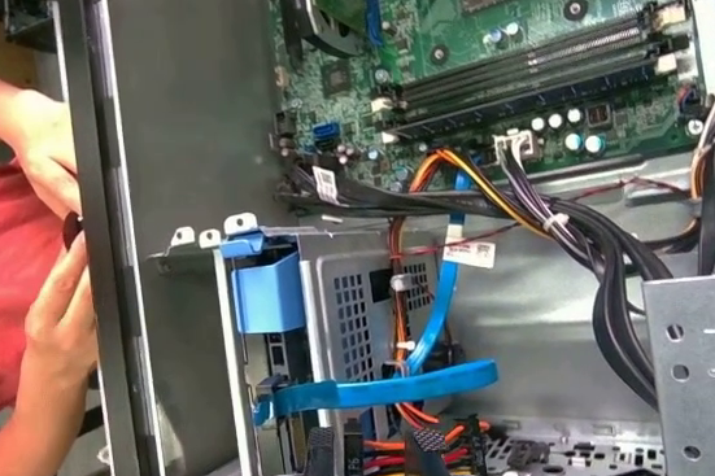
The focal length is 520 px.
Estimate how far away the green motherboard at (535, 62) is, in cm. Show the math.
Real size: about 25.1 cm
Edge pixels: (277, 62), (697, 62)
Size in pixels = 697 - 277 = 420 px
Distance = focal length * real size / size in pixels = 520 * 25.1 / 420 = 31.1 cm
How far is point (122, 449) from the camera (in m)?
0.229
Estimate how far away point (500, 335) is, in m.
0.313
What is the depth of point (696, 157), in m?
0.230
